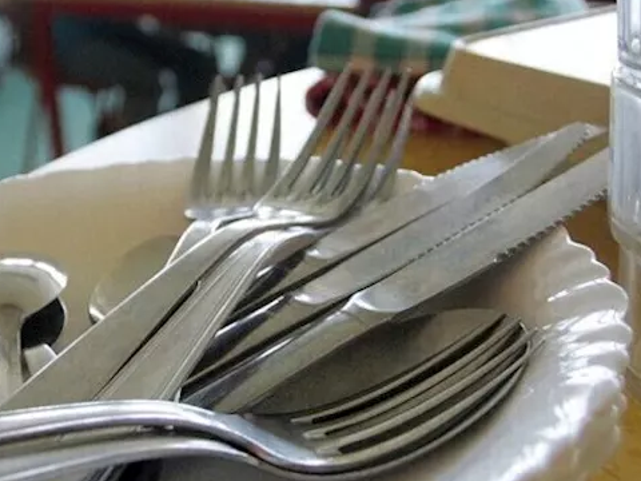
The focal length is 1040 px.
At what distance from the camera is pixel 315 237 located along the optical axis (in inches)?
16.6

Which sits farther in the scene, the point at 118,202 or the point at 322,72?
the point at 322,72

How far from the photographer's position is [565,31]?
66 cm

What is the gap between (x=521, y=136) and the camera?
58cm

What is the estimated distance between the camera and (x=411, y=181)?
0.48 m

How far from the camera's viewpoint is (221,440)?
11.3 inches

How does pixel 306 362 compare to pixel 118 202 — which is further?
pixel 118 202

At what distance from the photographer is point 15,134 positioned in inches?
126

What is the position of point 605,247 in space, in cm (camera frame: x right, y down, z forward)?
(13, 0, 50)

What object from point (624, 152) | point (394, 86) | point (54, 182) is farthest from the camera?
point (394, 86)

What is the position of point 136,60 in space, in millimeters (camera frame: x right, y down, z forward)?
(-430, -420, 2386)

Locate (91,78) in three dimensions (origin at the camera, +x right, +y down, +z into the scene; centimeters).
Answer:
(-54, -38, 239)

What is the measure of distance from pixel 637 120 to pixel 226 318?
0.56ft

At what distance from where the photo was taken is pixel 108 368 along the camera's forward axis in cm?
32

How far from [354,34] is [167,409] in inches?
20.2

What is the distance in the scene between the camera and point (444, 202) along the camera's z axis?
431 millimetres

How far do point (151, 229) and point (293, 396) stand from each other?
7.0 inches

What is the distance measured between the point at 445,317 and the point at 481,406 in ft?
0.17

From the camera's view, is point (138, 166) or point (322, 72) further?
point (322, 72)

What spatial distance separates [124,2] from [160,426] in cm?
178

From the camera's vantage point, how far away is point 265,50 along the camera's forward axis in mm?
2522

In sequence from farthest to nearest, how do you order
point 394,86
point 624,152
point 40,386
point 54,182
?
point 394,86, point 54,182, point 624,152, point 40,386

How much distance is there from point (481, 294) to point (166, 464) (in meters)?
0.14
